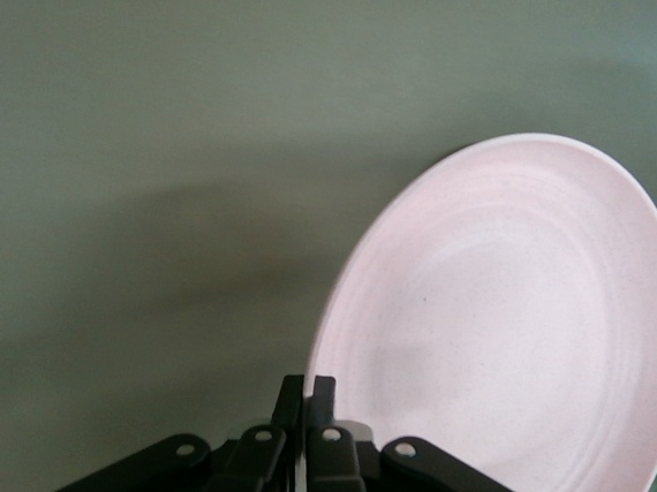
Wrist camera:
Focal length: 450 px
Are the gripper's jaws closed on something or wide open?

The jaws are closed on the rim of the plate.

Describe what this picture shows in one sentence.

A black gripper holds a pale pink round plate by its edge against a plain grey-green background.

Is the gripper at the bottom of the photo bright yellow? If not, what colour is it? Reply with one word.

Black

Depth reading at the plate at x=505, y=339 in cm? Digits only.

21.5

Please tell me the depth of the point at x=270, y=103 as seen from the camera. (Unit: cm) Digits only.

31.1

